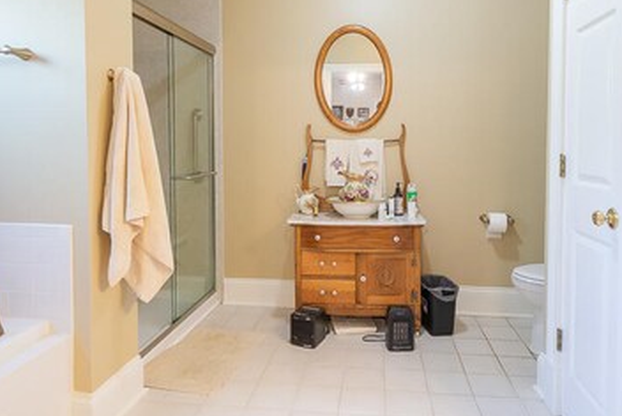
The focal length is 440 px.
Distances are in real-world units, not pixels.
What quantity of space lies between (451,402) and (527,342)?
0.89 metres

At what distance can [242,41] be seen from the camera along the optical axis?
3098 millimetres

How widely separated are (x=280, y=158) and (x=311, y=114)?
1.30ft

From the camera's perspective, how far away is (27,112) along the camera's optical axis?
5.68ft

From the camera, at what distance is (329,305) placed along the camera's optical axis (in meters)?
2.82

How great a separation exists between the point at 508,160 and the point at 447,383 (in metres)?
1.54

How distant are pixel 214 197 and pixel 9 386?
1.91 m

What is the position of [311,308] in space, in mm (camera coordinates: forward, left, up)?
(2784, -12, -599)

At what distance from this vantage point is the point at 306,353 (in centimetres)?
262

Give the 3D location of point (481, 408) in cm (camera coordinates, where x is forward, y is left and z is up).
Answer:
(206, -77, -88)

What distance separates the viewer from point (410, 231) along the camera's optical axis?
8.94 ft

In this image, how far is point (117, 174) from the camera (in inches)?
70.6

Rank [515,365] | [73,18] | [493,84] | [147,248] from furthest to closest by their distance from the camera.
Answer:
[493,84], [515,365], [147,248], [73,18]

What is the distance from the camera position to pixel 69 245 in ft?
5.87

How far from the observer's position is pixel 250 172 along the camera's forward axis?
3.24 meters

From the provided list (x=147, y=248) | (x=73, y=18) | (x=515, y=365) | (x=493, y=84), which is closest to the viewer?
(x=73, y=18)

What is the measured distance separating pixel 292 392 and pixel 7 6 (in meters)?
2.06

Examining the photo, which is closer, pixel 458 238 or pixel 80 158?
pixel 80 158

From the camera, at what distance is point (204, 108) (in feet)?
10.3

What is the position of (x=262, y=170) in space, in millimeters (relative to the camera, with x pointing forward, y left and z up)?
(3227, 351, 291)

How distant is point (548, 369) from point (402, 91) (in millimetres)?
1870

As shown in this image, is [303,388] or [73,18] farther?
[303,388]
